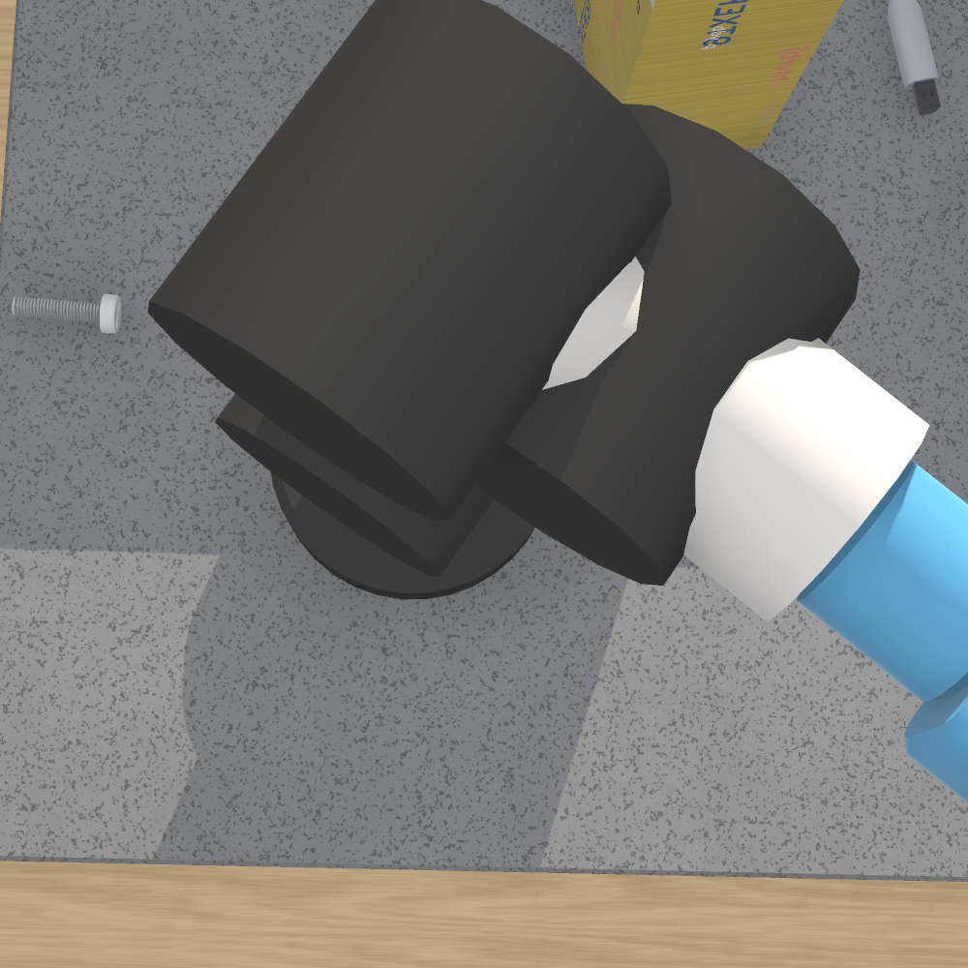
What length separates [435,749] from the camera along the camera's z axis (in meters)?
0.632

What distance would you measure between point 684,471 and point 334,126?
0.112 meters

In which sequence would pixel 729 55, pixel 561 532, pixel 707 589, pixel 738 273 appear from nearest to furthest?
pixel 738 273 < pixel 561 532 < pixel 729 55 < pixel 707 589

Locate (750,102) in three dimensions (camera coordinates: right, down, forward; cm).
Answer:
(10.0, -14.3, 62.2)

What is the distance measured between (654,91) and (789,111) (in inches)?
4.10

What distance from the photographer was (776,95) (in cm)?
61.9

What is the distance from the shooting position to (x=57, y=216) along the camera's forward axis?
25.97 inches

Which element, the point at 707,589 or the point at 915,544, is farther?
the point at 707,589

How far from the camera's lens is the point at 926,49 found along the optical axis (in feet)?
2.205

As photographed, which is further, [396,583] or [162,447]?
[162,447]

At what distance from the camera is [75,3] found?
0.674 metres

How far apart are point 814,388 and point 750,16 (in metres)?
0.205

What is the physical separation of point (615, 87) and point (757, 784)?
0.882ft

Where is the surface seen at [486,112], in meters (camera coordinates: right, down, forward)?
(0.000, -0.076, 0.338)

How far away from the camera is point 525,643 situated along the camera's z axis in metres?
0.640

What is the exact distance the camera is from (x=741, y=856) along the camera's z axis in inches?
24.81

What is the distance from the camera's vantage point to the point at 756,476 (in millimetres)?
383
